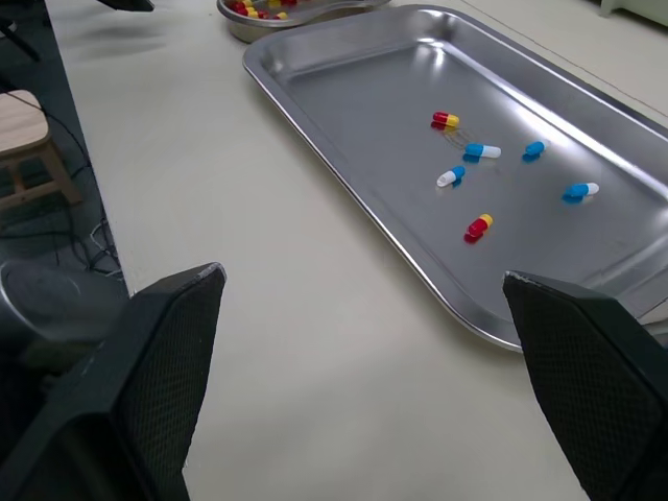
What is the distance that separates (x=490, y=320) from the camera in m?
0.171

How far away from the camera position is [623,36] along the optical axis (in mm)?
391

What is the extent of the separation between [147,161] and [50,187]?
1.175 metres

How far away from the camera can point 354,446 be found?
0.160 metres

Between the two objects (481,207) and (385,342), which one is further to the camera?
(481,207)

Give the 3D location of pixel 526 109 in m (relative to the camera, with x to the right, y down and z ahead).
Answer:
(0.145, -0.110, 0.309)

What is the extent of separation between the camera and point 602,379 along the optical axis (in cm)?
6.7

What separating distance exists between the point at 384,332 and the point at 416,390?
3.0 cm

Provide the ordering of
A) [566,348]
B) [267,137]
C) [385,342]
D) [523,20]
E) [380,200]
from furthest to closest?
[523,20]
[267,137]
[380,200]
[385,342]
[566,348]

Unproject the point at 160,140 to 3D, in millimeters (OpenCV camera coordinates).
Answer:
(-121, -78, 279)

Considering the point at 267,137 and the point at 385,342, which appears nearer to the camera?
the point at 385,342

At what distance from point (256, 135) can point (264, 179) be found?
46mm

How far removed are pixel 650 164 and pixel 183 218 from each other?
0.959 ft

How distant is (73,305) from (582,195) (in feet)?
1.321

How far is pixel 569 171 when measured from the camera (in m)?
0.267

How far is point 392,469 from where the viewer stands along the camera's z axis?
155mm

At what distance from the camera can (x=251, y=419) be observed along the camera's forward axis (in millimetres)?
165

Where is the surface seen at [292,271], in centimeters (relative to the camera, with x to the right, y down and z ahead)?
(-2.2, 1.0, 21.2)

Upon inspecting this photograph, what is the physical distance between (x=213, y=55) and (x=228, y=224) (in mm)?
199

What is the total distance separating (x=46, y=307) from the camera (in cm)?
32.8

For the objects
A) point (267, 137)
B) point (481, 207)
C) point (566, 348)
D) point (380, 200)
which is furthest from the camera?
point (267, 137)

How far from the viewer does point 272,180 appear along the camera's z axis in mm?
256

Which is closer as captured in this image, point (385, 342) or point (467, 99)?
point (385, 342)
